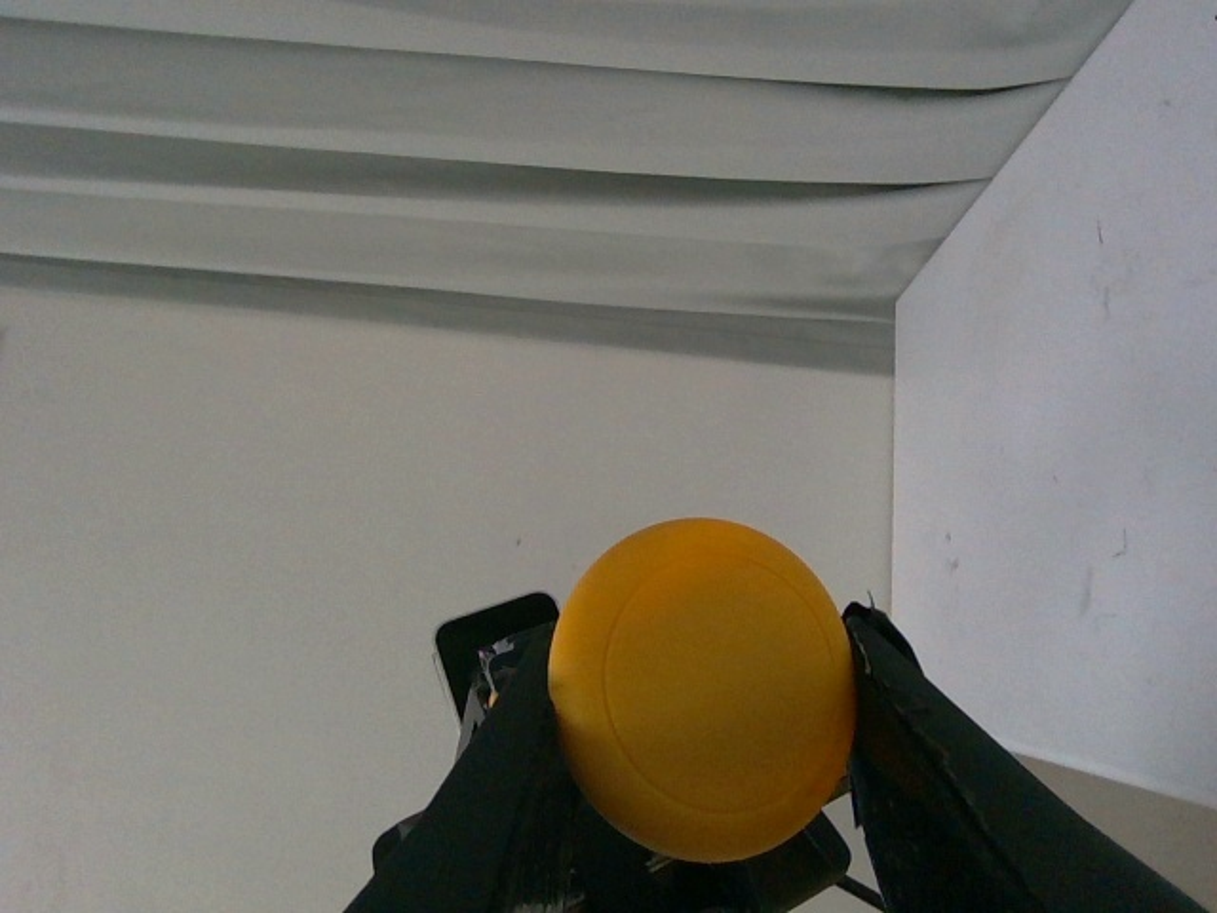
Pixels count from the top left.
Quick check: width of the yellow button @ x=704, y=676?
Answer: 3.5 centimetres, roughly.
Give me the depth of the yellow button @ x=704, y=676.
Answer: It's about 8.4 centimetres away.
